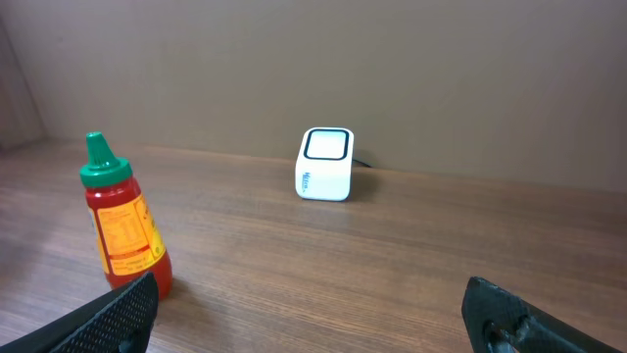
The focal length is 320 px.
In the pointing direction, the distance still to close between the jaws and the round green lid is 18 cm.
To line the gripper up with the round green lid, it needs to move 18 cm to the left.
